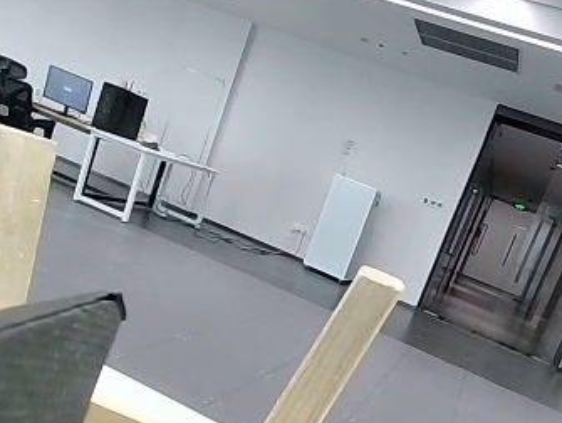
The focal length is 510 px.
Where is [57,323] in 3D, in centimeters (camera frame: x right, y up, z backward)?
(-3.1, -1.6, -7.7)

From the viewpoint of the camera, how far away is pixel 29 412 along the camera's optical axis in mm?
70

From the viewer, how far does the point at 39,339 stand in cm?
7.3

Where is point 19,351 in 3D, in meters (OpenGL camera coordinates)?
(-0.032, -0.018, -0.069)

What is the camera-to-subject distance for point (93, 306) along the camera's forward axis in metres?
0.085

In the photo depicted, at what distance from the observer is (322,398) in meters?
0.189

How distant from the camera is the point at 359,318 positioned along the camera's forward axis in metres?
0.190

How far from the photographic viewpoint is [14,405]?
6.8 centimetres

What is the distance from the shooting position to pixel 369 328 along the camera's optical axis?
0.621 ft

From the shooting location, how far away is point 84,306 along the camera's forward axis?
84 millimetres

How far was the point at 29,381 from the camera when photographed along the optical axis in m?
0.071
